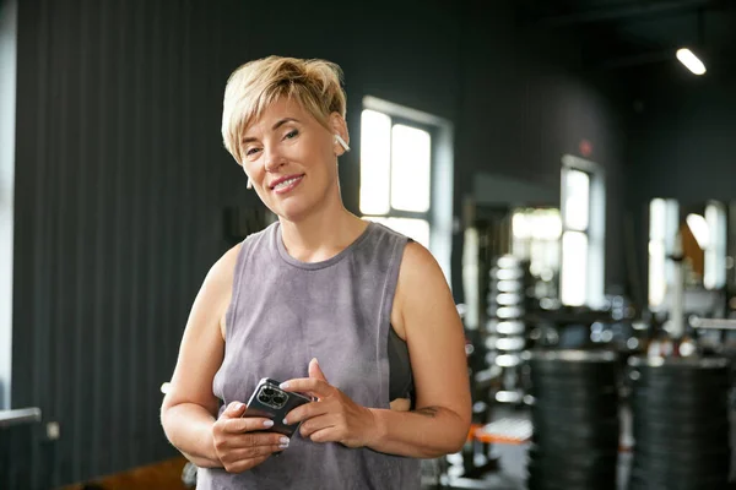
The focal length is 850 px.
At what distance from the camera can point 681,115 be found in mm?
12195

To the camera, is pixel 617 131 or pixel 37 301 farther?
pixel 617 131

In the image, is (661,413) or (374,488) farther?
(661,413)

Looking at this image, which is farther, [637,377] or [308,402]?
[637,377]

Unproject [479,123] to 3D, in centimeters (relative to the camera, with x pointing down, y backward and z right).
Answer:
(-118, -816, 107)

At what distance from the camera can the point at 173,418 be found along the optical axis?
117 centimetres

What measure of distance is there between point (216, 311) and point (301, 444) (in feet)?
0.75

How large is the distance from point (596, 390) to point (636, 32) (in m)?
8.42

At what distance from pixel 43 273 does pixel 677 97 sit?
1051cm

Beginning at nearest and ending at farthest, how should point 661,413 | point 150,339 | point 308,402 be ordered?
1. point 308,402
2. point 661,413
3. point 150,339

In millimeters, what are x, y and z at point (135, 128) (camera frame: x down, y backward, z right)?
(-611, -4406, -1212)

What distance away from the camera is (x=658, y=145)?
488 inches

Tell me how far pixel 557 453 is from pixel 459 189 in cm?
434

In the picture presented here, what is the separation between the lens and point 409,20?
7004 millimetres

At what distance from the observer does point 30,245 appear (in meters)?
3.84

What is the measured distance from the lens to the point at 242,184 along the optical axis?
17.0 ft

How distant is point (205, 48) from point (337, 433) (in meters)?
4.22

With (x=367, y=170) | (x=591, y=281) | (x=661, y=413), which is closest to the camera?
(x=661, y=413)

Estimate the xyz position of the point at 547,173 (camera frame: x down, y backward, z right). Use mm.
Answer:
(-836, -9844, 2093)

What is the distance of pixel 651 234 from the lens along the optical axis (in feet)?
41.2

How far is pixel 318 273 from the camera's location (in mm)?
1157

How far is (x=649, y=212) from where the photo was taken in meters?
12.5

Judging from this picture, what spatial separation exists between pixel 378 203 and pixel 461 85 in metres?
1.75
